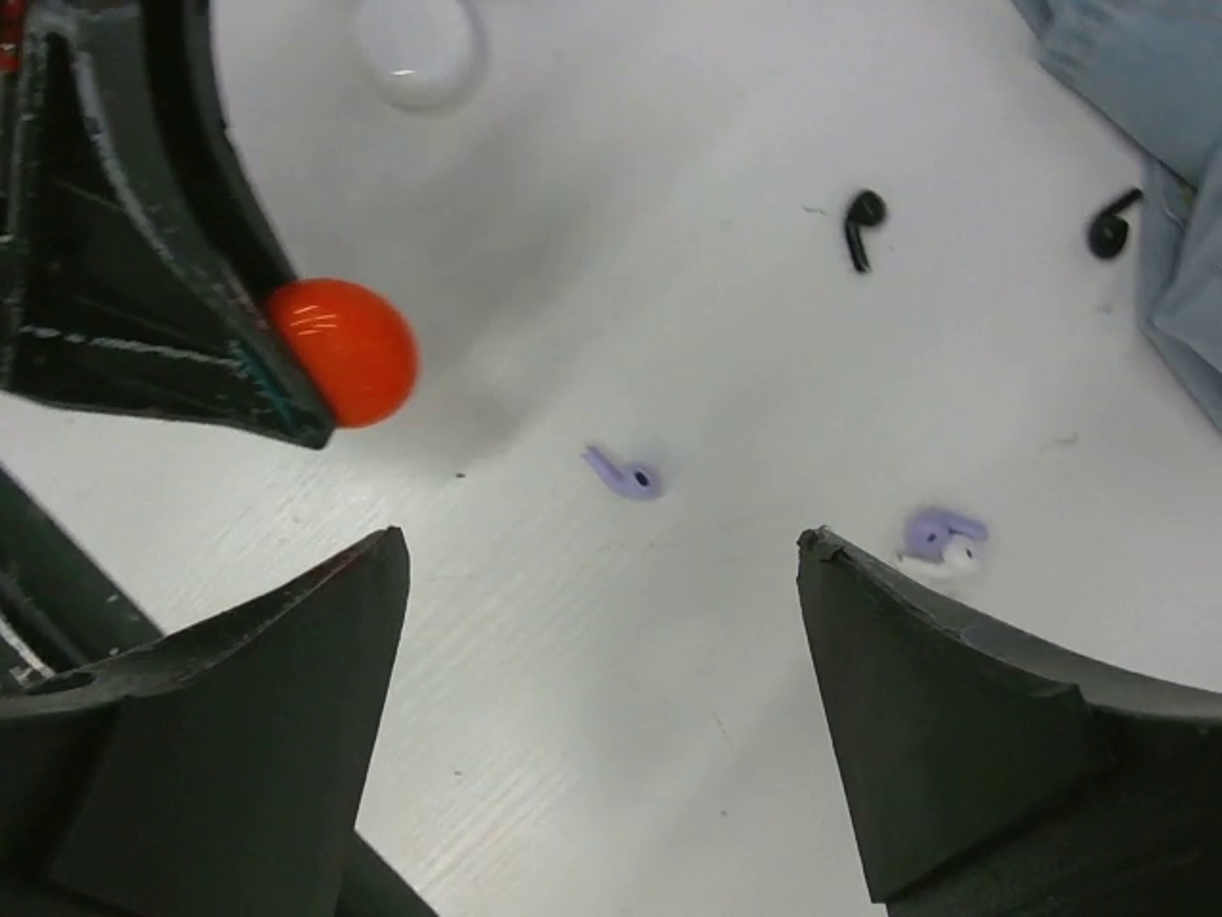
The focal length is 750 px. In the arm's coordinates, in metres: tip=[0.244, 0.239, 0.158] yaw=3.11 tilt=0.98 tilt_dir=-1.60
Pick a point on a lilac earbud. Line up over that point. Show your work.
Lilac earbud: pixel (634, 482)
Going straight down, the gripper lands at: (604, 536)
Gap right in the picture ≈ 0.011 m
Gap up in the picture ≈ 0.021 m
Picture right, in the arm's axes = (cos(yaw), sin(yaw)) = (cos(3.11), sin(3.11)) = (-1.000, 0.032)
Picture up, in the arm's axes = (-sin(yaw), cos(yaw)) = (-0.032, -1.000)
Move = gap right × picture right + gap up × picture up = 0.011 × (-1.000, 0.032) + 0.021 × (-0.032, -1.000) = (-0.012, -0.021) m
Goal = tip + move = (0.244, 0.239) + (-0.012, -0.021) = (0.232, 0.218) m
Length of the move = √((-0.012)² + (-0.021)²) = 0.024 m
Lined up to begin with (within 0.02 m)? 0.024 ≥ 0.02, so no
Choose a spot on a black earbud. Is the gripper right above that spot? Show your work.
Black earbud: pixel (1110, 228)
Going straight down, the gripper lands at: (604, 536)
Gap right in the picture ≈ 0.201 m
Gap up in the picture ≈ 0.122 m
Picture right, in the arm's axes = (cos(yaw), sin(yaw)) = (cos(3.11), sin(3.11)) = (-1.000, 0.032)
Picture up, in the arm's axes = (-sin(yaw), cos(yaw)) = (-0.032, -1.000)
Move = gap right × picture right + gap up × picture up = 0.201 × (-1.000, 0.032) + 0.122 × (-0.032, -1.000) = (-0.205, -0.116) m
Goal = tip + move = (0.244, 0.239) + (-0.205, -0.116) = (0.039, 0.123) m
Length of the move = √((-0.205)² + (-0.116)²) = 0.236 m
Lined up (within 0.02 m)? 0.236 ≥ 0.02, so no
